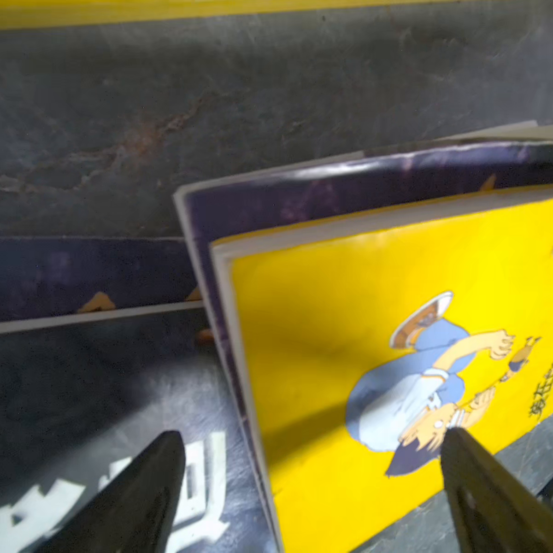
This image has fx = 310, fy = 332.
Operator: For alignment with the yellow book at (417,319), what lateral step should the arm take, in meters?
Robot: 0.034 meters to the right.
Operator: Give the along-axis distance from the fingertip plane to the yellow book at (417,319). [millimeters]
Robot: 15 millimeters.
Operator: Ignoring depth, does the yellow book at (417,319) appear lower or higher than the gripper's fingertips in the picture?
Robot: Higher.
